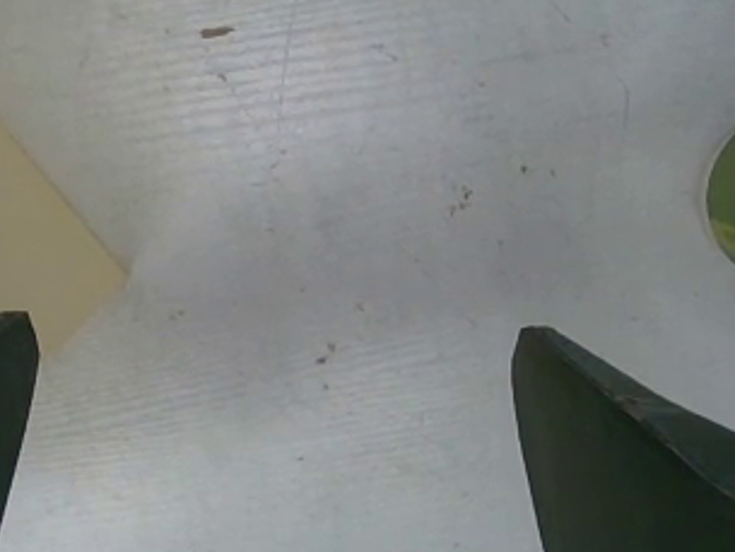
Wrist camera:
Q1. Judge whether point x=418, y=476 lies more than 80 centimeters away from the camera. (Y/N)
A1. N

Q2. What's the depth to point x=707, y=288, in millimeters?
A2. 378 millimeters

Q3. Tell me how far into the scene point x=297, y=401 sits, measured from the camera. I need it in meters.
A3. 0.375 meters

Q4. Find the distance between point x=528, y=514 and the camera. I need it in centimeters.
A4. 38.8 centimeters

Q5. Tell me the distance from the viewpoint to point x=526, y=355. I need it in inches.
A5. 5.7 inches

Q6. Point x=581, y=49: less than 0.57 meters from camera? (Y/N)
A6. Y

